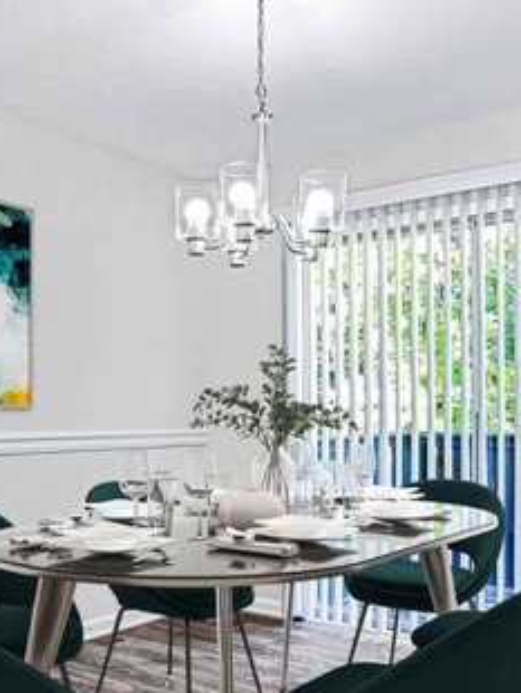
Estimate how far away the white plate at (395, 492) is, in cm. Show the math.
Edges: (361, 494), (422, 495)
Actual size: about 19.1 cm
Size in the image = sqrt((422 - 361)^2 + (495 - 494)^2) = 61 px
Focal length: about 850 px
Distance from the camera = focal length * actual size / size in the image = 850 * 19.1 / 61 = 266.1 cm
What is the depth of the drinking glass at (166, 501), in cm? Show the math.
Edges: (165, 471), (169, 536)
Actual size: about 15.5 cm
Size in the image = sqrt((169 - 165)^2 + (536 - 471)^2) = 65 px
Distance from the camera = focal length * actual size / size in the image = 850 * 15.5 / 65 = 202.7 cm
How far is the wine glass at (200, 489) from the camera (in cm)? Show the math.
Edges: (204, 448), (193, 538)
Actual size: about 22.0 cm
Size in the image = sqrt((204 - 193)^2 + (538 - 448)^2) = 91 px
Distance from the camera = focal length * actual size / size in the image = 850 * 22.0 / 91 = 205.5 cm
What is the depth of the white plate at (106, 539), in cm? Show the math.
Edges: (56, 539), (169, 539)
Actual size: about 24.5 cm
Size in the image = 169 - 56 = 113 px
Distance from the camera = focal length * actual size / size in the image = 850 * 24.5 / 113 = 184.3 cm
